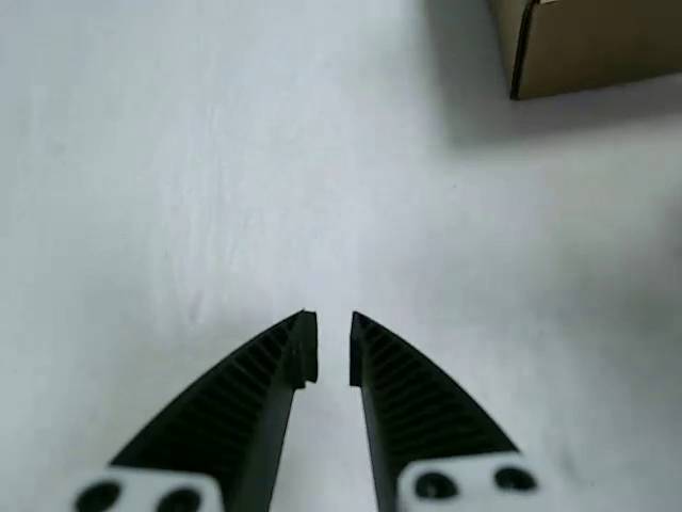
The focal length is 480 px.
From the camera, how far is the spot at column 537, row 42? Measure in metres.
0.171 m.

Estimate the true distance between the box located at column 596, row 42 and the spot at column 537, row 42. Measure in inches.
0.9 in.

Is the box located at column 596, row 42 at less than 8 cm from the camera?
Nope.

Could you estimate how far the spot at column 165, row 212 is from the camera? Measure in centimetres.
21.7 cm.

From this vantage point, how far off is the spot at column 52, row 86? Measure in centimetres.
26.4 cm.

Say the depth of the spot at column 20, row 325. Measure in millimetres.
211 mm.

